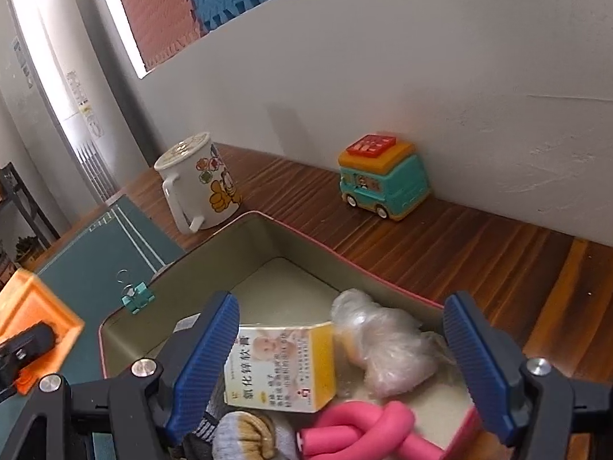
Sliding the yellow-white medicine box seen at (285, 369) over to the white cartoon mug would move it in the image in this vertical direction: up.
The way the teal binder clip must go, vertically in the frame, to land at the teal toy bus is up.
If the pink knotted tube were picked up and set down at the teal binder clip, it would have traveled across the image to the left.
With the camera unmoved, the horizontal direction the white cartoon mug must move in to be centred is right.
the depth move for the teal binder clip to reach the yellow-white medicine box seen at (285, 369), relative to the camera, is closer
